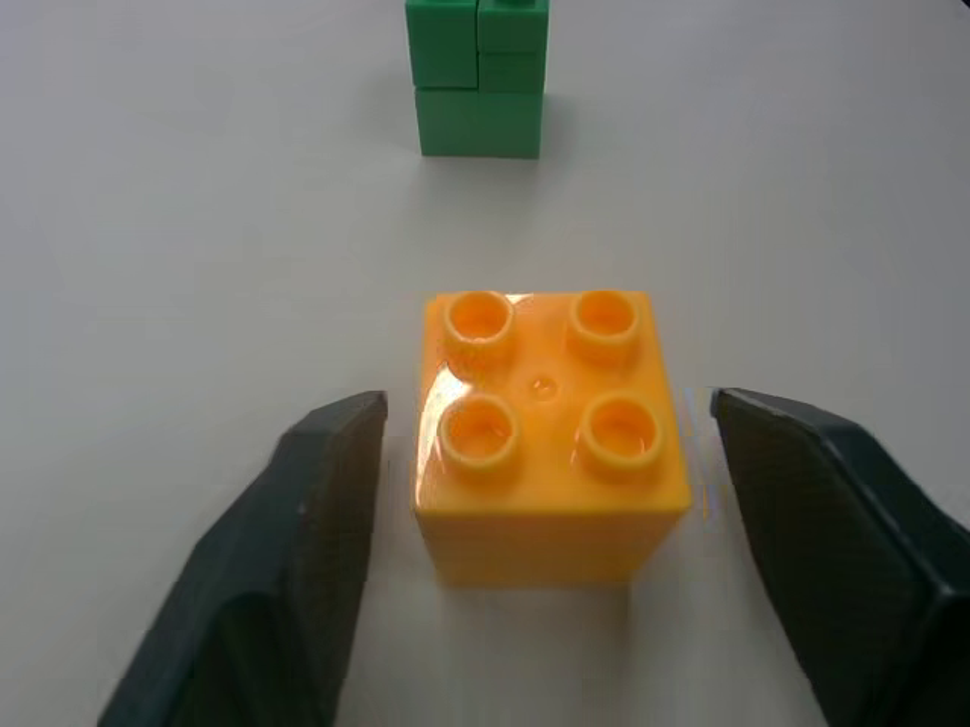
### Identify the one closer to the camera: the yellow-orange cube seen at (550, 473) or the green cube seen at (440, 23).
Pretty sure it's the yellow-orange cube.

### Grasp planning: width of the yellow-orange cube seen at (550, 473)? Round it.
Somewhere near 3 cm.

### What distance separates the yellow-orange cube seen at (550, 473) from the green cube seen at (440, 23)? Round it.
Best guess: 10 cm.

